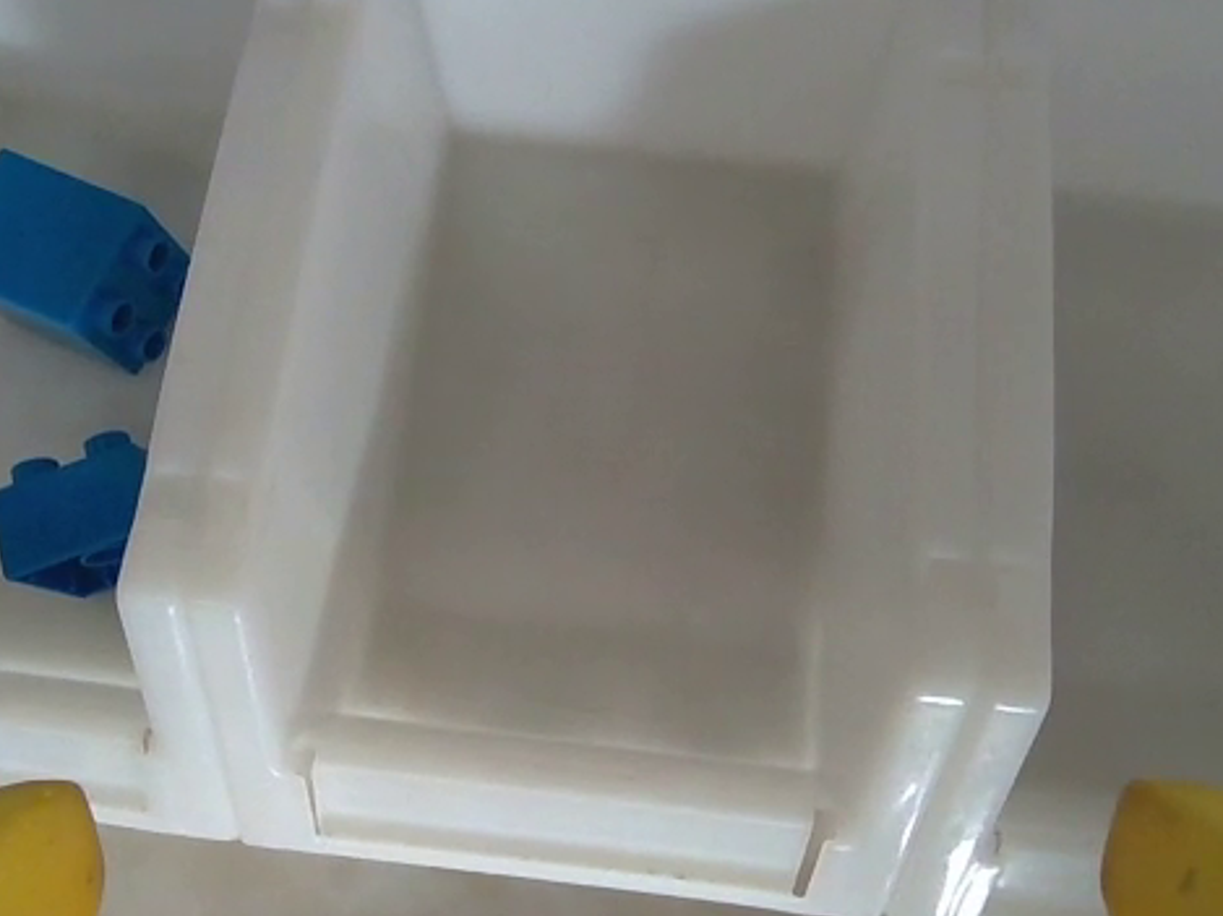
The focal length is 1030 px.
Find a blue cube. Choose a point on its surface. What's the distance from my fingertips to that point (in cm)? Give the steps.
Where the fingertips would meet: pixel (604, 834), depth: about 9.3 cm
Blue cube: pixel (66, 254), depth: about 22.3 cm
Forward = object depth - fingertip depth = 22.3 - 9.3 = 13.0 cm
Right of the fingertips: about -11.7 cm
Down from the fingertips: about -7.7 cm
Total distance = sqrt(forward^2 + right^2 + down^2) = sqrt(13.0^2 + (-11.7)^2 + (-7.7)^2) = 19.1 cm
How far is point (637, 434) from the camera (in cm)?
24.2
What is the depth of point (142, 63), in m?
0.24
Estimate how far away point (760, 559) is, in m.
0.23
